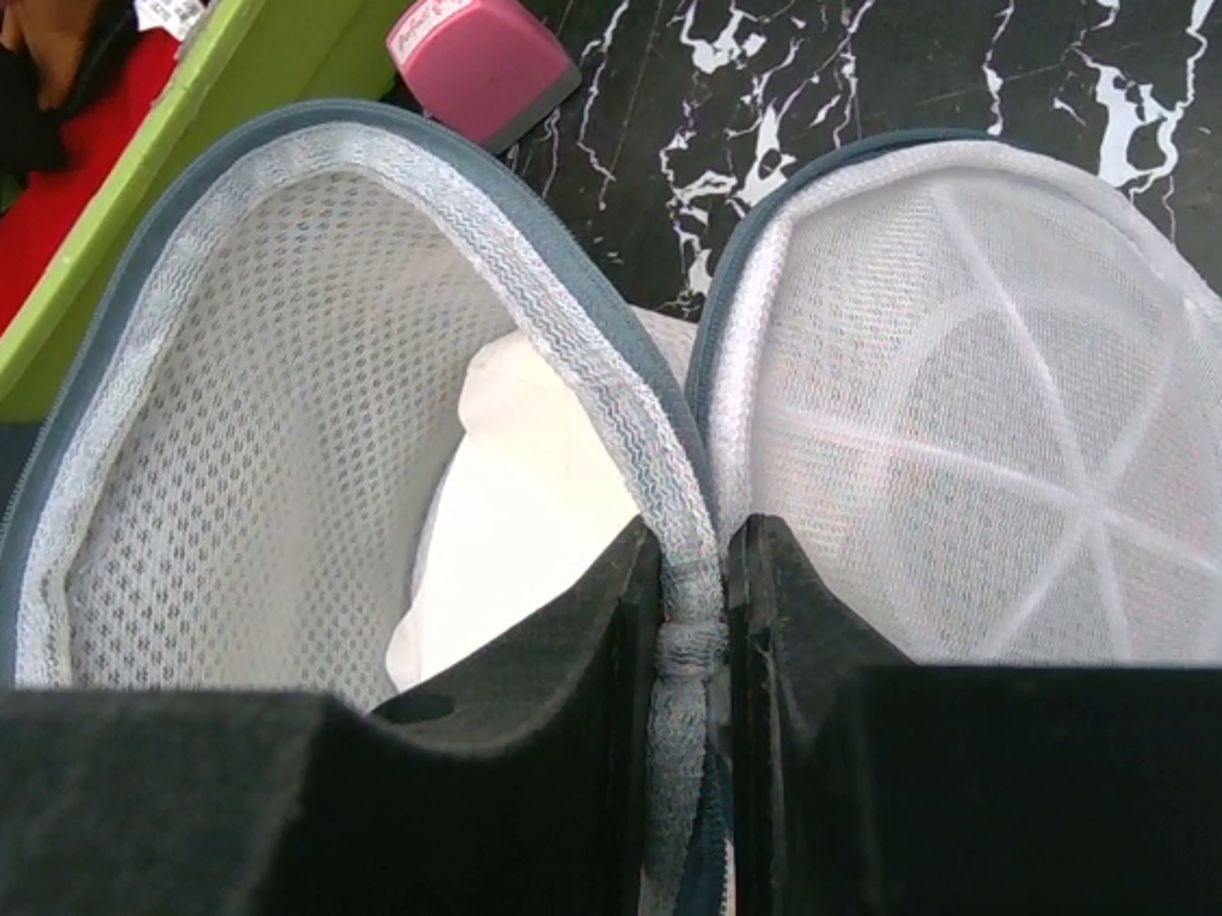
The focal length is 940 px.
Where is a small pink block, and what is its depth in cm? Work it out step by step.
Position in the image: (485, 66)
Opposite edges: (417, 1), (536, 121)
Size in the image = √((536 − 417)² + (121 − 1)²) = 169 px
Physical size ≈ 5.2 cm
Distance = focal length × physical size / size in the image = 940 × 5.2 / 169 = 28.9 cm
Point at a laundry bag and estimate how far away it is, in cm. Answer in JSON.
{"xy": [977, 391], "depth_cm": 17.5}
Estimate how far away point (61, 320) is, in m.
0.28
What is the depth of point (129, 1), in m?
0.33
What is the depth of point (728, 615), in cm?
12.5
